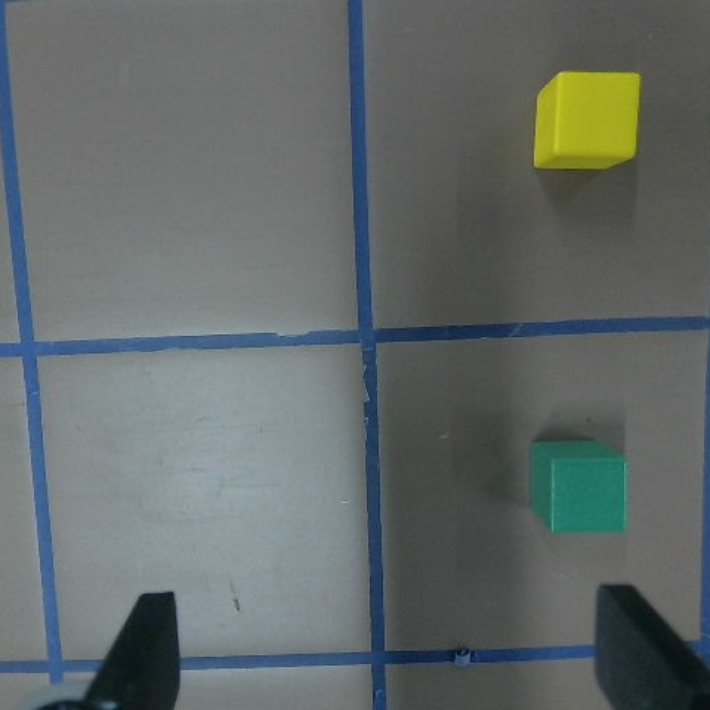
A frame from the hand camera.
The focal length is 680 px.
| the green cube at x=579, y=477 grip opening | 0.064 meters |
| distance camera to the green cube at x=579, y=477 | 0.443 meters |
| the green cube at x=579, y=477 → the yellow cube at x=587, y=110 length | 0.230 meters |
